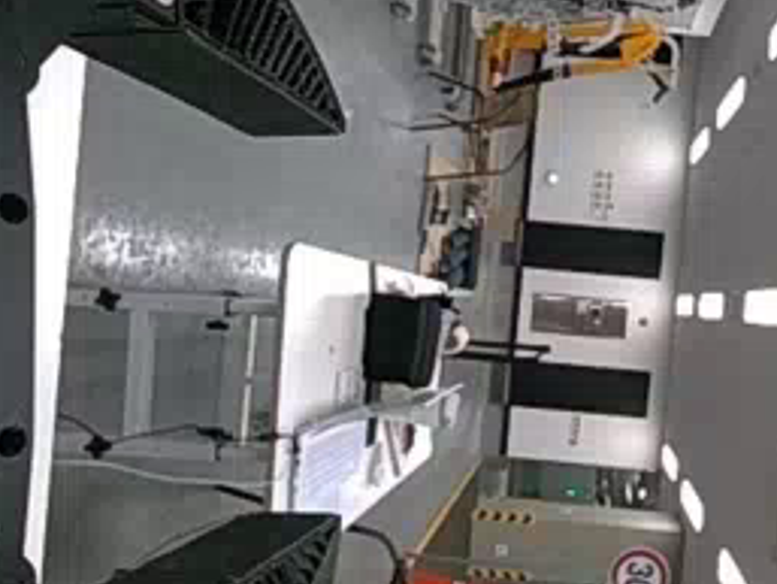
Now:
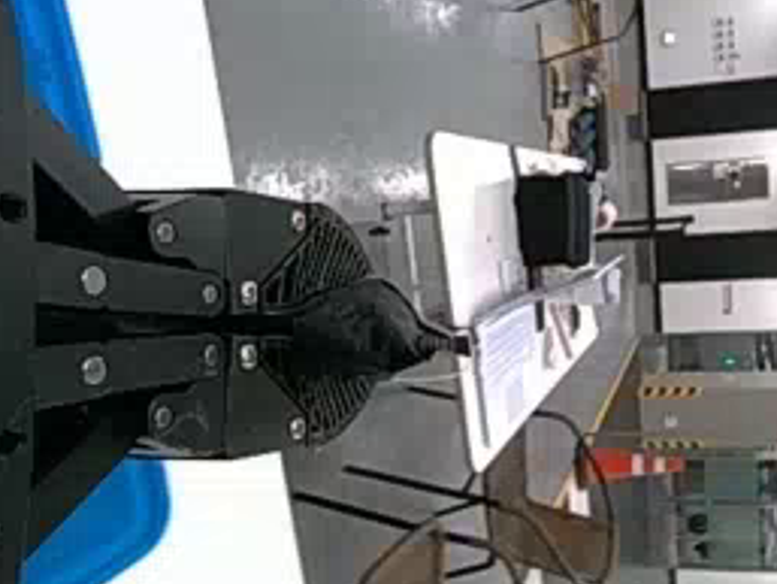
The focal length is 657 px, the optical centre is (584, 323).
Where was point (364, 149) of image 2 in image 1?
[222, 235]
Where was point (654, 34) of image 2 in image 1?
[539, 173]
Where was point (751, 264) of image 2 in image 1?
[601, 400]
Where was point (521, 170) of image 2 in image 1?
[378, 287]
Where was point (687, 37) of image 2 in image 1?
[569, 182]
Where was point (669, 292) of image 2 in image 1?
[519, 415]
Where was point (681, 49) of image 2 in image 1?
[562, 191]
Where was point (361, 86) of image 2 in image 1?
[234, 171]
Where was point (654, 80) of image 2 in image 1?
[533, 213]
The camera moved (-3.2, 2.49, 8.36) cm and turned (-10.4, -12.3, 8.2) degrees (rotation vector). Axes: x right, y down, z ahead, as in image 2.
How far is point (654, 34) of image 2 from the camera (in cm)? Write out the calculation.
Same point in image 1: (539, 173)
Lens distortion: small
Without the rotation = (539, 173) rotated by (10.4, 12.3, -8.2) degrees = (651, 38)
Disparity in y = 38 − 34 = 4 px, too small to triangulate
Depth ≈ 871.3 cm
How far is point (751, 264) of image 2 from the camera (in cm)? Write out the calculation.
Same point in image 1: (601, 400)
Lens distortion: small
Without the rotation = (601, 400) rotated by (10.4, 12.3, -8.2) degrees = (747, 267)
Disparity in x = 747 − 751 = -4 px, too small to triangulate
Depth ≈ 909.9 cm
